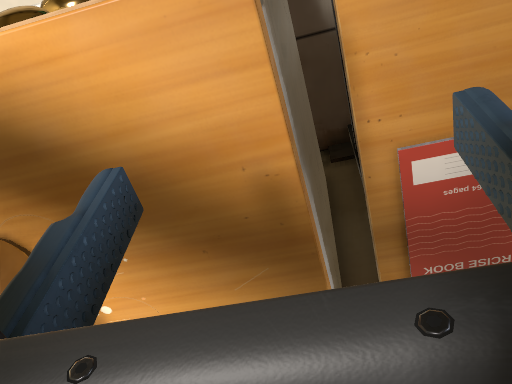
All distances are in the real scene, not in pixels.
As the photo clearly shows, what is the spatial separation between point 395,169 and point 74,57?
0.320 metres

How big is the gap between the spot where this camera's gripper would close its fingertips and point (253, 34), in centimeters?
11.2

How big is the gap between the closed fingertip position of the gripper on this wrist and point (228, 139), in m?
0.125

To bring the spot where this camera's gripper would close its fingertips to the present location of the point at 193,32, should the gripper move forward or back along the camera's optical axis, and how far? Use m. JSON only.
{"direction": "forward", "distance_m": 0.086}

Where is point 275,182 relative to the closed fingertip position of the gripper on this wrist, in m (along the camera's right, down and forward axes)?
(0.004, 0.006, 0.136)

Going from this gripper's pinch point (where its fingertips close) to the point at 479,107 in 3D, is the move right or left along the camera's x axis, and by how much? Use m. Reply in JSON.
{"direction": "right", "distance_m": 0.053}

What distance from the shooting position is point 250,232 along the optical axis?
31.3cm

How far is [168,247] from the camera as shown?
0.324 metres

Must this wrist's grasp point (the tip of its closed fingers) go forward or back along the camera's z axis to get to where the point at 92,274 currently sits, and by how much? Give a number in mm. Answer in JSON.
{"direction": "back", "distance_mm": 26}

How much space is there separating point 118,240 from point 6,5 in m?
1.221

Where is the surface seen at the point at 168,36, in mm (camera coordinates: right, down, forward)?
(-47, -84, 240)

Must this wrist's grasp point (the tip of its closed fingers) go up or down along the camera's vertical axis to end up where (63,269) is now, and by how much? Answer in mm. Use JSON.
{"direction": "down", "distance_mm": 32}

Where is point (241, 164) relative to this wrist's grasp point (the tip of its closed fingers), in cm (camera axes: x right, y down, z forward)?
(-1.8, -0.5, 13.0)

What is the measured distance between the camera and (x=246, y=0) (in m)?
0.228

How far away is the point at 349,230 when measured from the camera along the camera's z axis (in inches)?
38.11

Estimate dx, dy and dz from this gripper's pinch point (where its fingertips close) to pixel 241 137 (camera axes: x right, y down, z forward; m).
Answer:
(-0.018, -0.021, 0.119)

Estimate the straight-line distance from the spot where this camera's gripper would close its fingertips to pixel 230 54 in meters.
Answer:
0.114

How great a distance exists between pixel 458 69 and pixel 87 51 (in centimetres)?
30.9

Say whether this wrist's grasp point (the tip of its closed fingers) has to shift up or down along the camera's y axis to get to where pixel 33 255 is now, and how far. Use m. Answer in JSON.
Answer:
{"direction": "down", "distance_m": 0.030}

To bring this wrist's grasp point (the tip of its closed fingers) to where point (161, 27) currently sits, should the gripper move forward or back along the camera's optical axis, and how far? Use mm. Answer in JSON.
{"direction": "forward", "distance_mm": 85}
